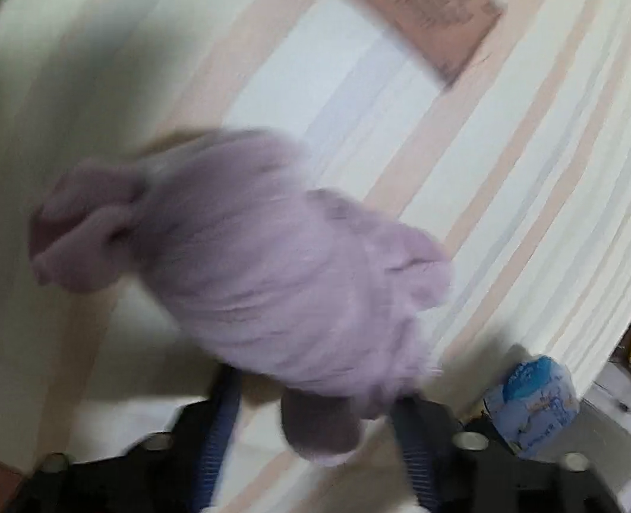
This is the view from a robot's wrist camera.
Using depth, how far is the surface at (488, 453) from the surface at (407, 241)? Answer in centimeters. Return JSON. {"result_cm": 6.1}
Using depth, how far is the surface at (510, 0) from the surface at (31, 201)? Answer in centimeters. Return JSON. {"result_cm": 15.9}
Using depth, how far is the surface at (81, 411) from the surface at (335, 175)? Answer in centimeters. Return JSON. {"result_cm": 10.7}
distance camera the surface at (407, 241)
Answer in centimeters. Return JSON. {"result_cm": 10.2}
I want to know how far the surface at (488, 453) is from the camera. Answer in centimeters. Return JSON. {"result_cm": 6.8}
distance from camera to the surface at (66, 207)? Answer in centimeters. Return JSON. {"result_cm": 6.8}
